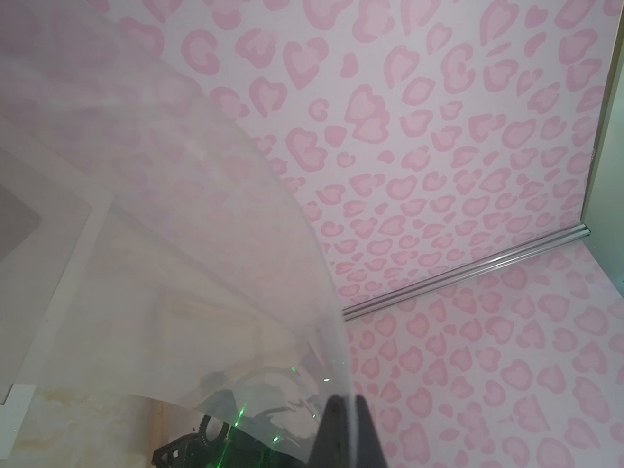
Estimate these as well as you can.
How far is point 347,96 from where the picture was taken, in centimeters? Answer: about 55.1 cm
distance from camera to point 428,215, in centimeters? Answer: about 78.7 cm
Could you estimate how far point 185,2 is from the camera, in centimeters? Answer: about 43.8 cm
